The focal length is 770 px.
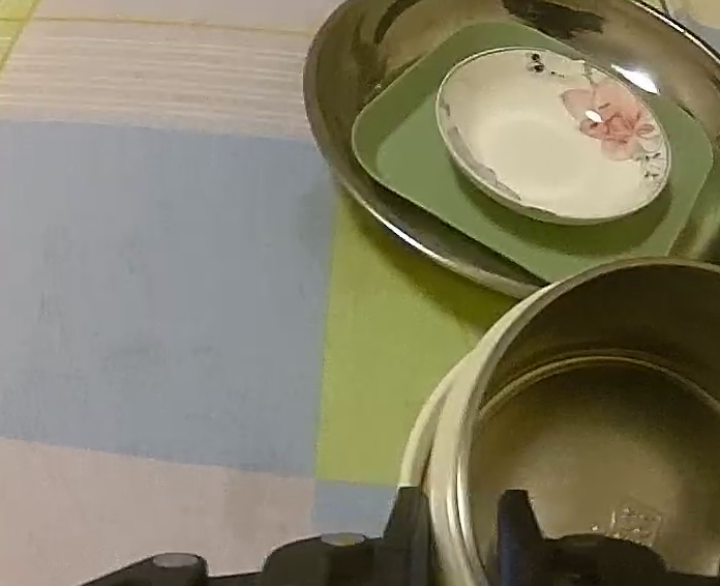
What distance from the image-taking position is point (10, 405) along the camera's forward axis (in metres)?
0.251

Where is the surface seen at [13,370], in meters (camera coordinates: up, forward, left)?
(-0.026, 0.259, 0.126)

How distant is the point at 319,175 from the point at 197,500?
0.474ft

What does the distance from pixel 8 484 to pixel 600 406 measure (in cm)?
19.0

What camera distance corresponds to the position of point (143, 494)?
238 millimetres

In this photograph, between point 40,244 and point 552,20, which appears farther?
point 552,20

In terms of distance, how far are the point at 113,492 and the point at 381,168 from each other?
16.2cm

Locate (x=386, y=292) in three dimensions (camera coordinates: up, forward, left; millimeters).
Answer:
(0, 289, -10)

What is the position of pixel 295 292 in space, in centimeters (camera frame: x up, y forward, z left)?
(0.0, 28.6, 2.4)

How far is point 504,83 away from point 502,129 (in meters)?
0.025

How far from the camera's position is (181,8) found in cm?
37.9

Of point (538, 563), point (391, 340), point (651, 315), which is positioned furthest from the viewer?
point (391, 340)

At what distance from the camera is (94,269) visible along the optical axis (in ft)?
0.936

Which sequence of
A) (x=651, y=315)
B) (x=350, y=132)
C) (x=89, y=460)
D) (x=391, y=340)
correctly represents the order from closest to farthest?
(x=651, y=315) < (x=89, y=460) < (x=391, y=340) < (x=350, y=132)

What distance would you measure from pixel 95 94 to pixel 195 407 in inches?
6.63

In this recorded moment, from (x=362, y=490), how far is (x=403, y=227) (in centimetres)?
9.0

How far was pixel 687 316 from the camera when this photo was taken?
18.6cm

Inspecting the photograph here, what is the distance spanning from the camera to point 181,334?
27.3cm

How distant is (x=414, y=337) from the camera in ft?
0.915

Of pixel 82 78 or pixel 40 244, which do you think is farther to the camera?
pixel 82 78

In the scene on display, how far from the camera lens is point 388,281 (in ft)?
0.957

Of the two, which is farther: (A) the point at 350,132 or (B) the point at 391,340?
(A) the point at 350,132

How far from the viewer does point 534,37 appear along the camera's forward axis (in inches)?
14.05
